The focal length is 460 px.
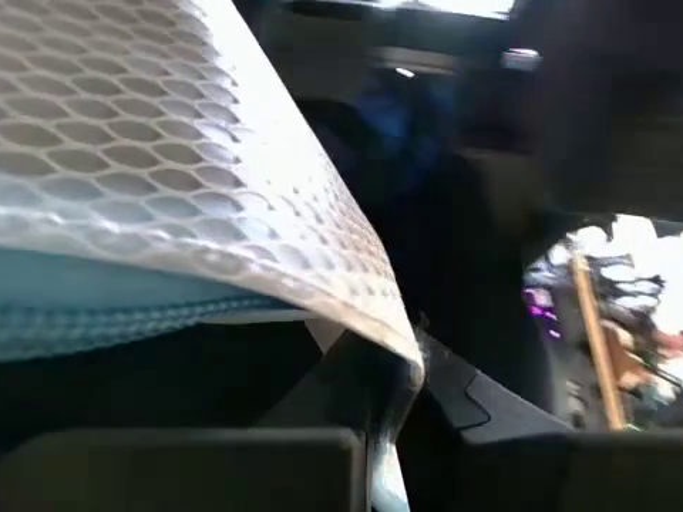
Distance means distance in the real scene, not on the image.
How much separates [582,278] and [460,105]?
3331 mm

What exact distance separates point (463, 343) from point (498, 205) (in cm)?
5.0

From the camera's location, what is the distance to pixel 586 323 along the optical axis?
2.96 m

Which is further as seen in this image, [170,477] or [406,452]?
[406,452]

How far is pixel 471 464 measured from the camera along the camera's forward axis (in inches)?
2.17

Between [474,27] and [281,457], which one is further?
[474,27]

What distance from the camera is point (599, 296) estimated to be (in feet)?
10.52

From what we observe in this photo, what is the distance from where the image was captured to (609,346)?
290.2cm

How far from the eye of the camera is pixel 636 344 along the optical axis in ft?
10.04

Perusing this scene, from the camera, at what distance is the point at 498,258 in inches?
6.46

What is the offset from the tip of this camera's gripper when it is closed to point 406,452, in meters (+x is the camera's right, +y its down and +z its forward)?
(0.002, 0.016, -0.027)

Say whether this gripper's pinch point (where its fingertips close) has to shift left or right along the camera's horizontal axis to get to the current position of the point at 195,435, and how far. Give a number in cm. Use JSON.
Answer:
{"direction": "left", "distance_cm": 2.1}

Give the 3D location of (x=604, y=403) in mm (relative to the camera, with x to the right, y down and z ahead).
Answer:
(1639, 919, 2867)

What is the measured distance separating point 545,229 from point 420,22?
7.7 centimetres

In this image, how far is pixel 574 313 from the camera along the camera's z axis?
3038 mm

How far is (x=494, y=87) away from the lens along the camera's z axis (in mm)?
116

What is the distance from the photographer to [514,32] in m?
0.11

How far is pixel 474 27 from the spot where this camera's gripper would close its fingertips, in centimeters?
8.2

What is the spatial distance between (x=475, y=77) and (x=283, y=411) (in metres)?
0.10

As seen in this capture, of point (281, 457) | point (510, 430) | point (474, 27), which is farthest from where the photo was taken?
point (474, 27)

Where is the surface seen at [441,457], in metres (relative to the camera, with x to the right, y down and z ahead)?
(0.014, 0.029, 0.065)

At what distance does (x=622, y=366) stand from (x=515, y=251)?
3235mm

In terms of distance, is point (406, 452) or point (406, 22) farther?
point (406, 22)

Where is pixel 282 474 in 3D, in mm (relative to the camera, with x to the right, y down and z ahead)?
(-4, 16, 34)

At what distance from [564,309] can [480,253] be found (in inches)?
128.78

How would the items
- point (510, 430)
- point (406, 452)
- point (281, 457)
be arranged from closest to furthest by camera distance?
point (281, 457), point (510, 430), point (406, 452)
